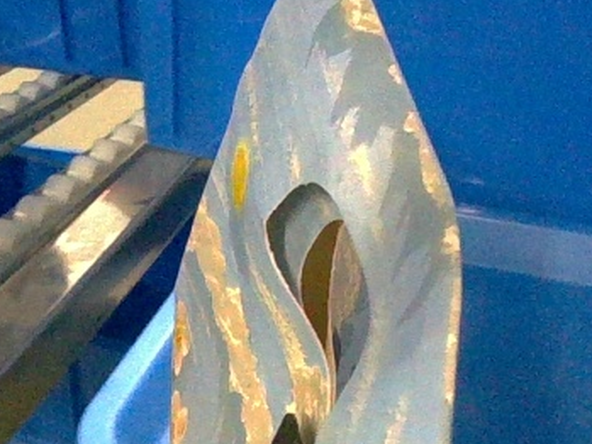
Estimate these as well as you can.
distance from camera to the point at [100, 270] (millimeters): 434
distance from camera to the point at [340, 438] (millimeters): 70
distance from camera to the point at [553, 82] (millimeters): 394
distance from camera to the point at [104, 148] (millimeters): 467
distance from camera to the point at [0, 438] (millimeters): 328
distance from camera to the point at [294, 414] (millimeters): 87
